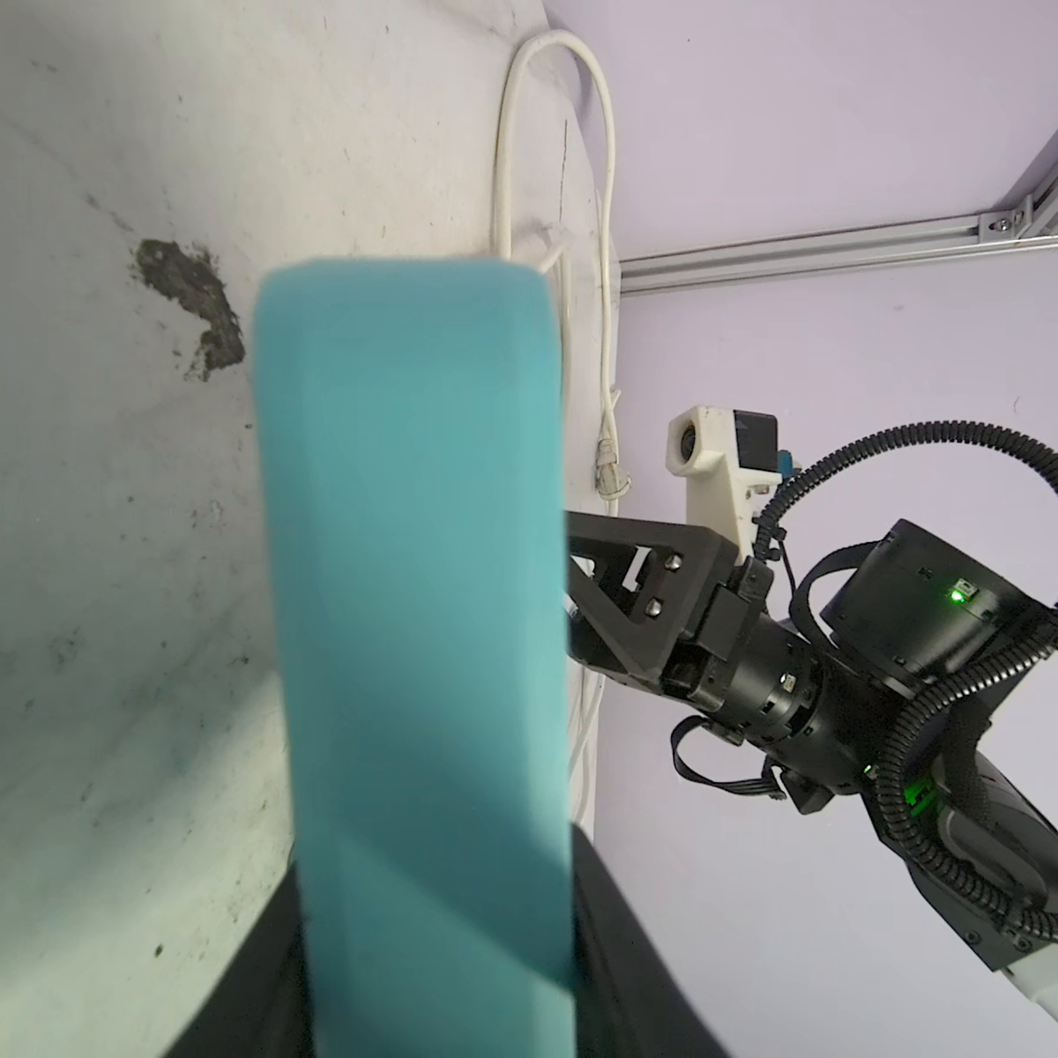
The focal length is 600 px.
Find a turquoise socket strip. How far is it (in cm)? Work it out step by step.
Position in the image: (467, 435)
Edges: (280, 664), (565, 655)
Span in pixels = √((565 − 280)² + (664 − 655)²) = 285 px
True span ≈ 3.0 cm
Distance from the camera = focal length × true span / span in pixels = 600 × 3.0 / 285 = 6.3 cm
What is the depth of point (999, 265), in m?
0.609
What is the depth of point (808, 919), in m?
0.642
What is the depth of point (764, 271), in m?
0.677
